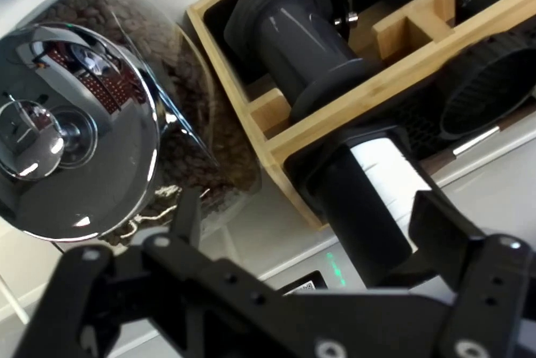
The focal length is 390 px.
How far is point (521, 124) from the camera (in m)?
0.312
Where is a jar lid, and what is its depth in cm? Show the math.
Pixel: (60, 126)
Edge pixels: (42, 238), (76, 26)
Apparent size = sqrt((76 - 42)^2 + (238 - 26)^2) = 215 px
True size ≈ 12.6 cm
Depth = focal length * true size / apparent size = 390 * 12.6 / 215 = 22.9 cm
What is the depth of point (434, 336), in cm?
8.2
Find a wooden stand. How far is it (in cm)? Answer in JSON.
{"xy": [416, 39], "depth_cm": 24.4}
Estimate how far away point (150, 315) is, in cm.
11.6
